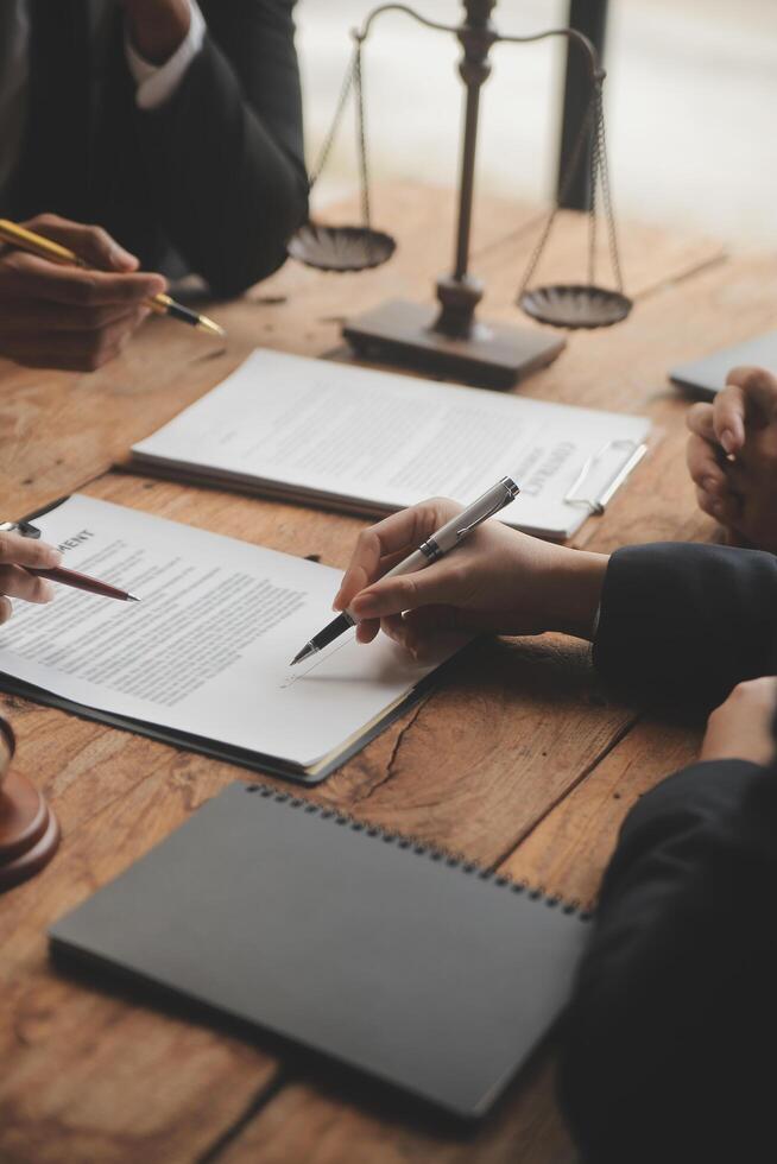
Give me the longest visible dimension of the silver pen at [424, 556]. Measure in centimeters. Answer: About 13.7 cm
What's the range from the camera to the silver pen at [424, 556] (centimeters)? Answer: About 95.1 cm
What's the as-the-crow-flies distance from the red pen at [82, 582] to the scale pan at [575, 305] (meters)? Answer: About 0.443 m
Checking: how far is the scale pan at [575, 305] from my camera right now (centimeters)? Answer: About 125.9 cm
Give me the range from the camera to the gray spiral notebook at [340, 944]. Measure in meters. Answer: About 0.759 m
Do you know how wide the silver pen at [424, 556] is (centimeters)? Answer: About 0.9 cm
